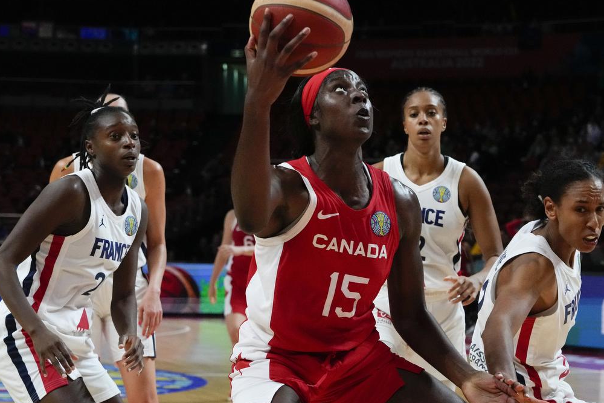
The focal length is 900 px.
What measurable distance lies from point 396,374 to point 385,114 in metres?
20.0

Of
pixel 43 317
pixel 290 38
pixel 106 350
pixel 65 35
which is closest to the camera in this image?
pixel 290 38

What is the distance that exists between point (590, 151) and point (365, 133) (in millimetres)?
14656

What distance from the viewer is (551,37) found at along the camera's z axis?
21283mm

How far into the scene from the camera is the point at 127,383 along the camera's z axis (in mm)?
4428

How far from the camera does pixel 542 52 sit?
841 inches

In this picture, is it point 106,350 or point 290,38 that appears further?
point 106,350

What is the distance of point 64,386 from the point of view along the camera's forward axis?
3.35m

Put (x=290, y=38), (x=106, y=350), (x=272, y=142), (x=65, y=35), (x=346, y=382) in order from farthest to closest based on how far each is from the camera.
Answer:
(x=65, y=35)
(x=272, y=142)
(x=106, y=350)
(x=346, y=382)
(x=290, y=38)

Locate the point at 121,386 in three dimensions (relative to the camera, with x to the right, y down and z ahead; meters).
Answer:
(-1.55, 1.59, 7.80)

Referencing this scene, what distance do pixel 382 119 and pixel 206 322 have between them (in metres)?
9.89

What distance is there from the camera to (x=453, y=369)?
2.93 m

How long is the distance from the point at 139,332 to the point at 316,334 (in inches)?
86.5

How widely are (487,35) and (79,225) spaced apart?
19.6 m

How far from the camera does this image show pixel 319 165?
3.06 m

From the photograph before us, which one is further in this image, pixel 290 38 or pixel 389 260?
pixel 389 260

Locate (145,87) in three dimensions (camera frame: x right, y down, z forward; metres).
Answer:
(-4.19, -3.05, 24.34)

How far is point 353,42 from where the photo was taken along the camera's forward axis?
23120 millimetres

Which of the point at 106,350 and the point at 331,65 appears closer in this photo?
the point at 331,65

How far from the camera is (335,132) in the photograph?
3003 mm

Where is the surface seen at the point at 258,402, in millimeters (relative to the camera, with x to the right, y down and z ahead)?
(-133, 609, 2756)

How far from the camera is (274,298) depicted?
2.95m

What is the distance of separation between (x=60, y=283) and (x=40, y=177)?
18414mm
